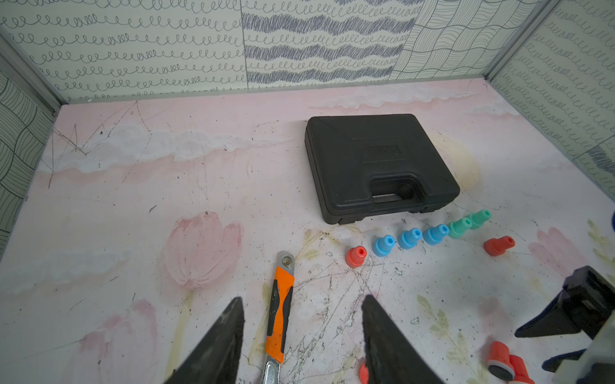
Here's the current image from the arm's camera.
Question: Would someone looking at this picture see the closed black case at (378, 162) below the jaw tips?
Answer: no

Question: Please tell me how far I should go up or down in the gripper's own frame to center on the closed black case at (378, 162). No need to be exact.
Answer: down by 4 centimetres

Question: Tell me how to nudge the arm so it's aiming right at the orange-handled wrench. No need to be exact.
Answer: left by 3 centimetres, then down by 17 centimetres

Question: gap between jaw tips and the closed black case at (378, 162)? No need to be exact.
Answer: 31 centimetres

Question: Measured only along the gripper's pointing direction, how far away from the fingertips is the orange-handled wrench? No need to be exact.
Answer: 11 centimetres

